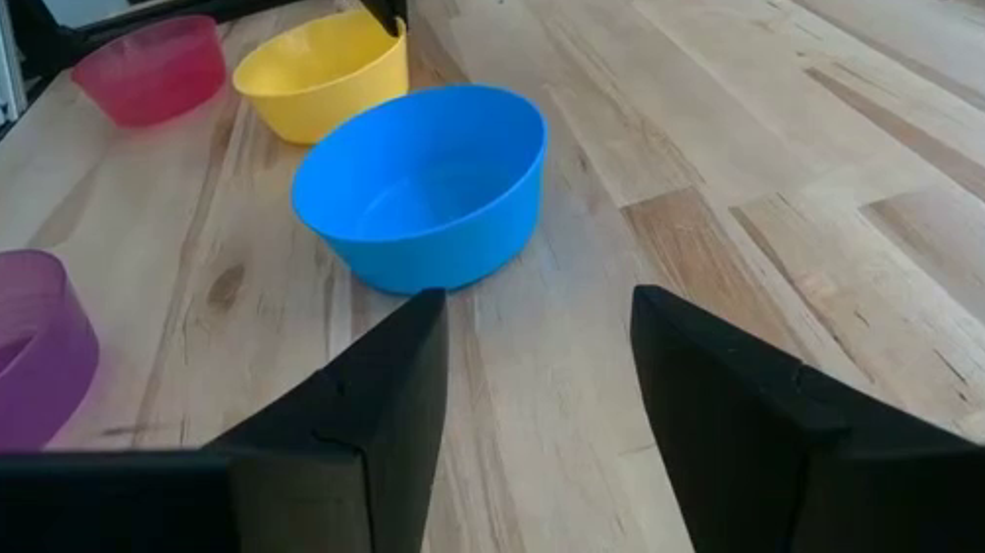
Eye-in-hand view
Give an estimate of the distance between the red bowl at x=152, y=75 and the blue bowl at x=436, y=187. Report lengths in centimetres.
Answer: 28.5
